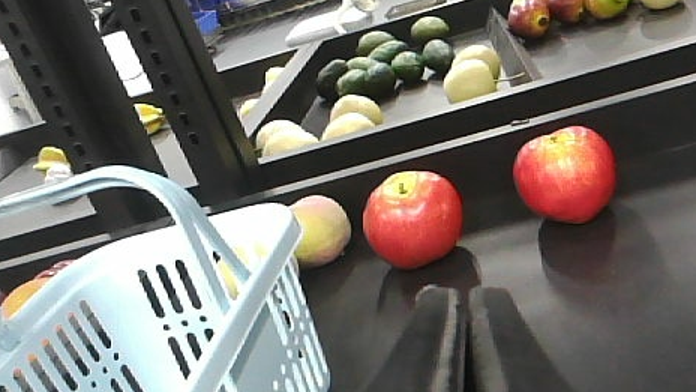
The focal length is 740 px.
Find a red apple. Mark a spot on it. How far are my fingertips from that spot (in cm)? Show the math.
Where the fingertips would meet: pixel (460, 345), depth ≈ 12.0 cm
Red apple: pixel (563, 171), depth ≈ 68.2 cm
Ahead = object depth - fingertip depth = 68.2 - 12.0 = 56.2 cm
Right of the fingertips ≈ 9.5 cm
Down from the fingertips ≈ -1.9 cm
Total distance = √(ahead² + right² + down²) = √(56.2² + 9.5² + (-1.9)²) = 57.0 cm
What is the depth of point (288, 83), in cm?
132.6
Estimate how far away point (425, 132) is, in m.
0.921
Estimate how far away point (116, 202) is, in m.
0.890
